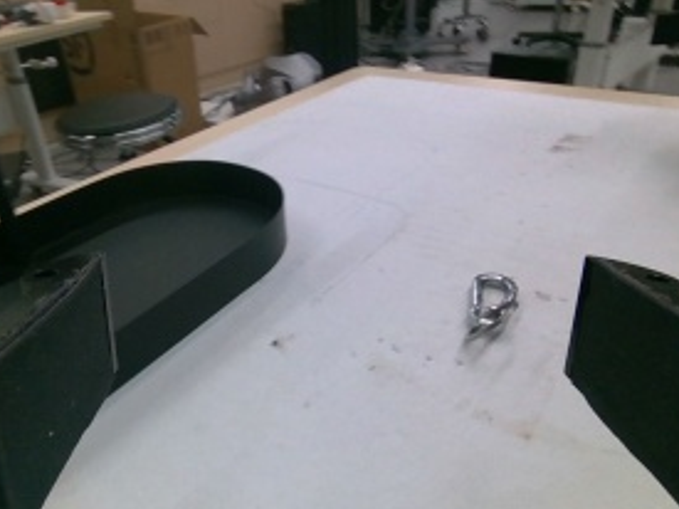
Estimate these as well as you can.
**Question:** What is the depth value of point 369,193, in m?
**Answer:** 0.422 m.

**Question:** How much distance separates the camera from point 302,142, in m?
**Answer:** 0.528 m.

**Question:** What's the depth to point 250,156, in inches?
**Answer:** 19.6 in.

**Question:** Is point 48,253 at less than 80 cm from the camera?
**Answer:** Yes.

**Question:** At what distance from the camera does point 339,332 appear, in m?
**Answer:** 0.280 m.

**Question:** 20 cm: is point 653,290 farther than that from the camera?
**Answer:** No.

